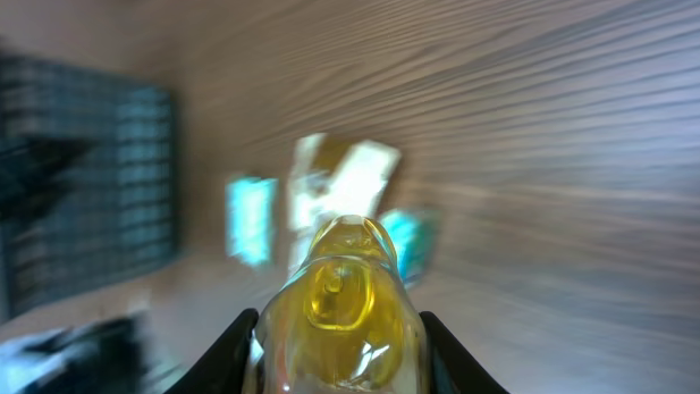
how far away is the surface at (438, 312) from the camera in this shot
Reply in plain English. It's roughly 13.2 in from the lens.
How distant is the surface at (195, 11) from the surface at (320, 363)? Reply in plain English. Around 28.4 in, point to point.
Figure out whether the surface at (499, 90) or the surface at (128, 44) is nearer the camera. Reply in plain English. The surface at (499, 90) is in front.
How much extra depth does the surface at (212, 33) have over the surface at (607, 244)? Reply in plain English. Just about 14.1 in.
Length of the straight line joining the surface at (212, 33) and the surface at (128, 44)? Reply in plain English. Looks like 18.2 in.
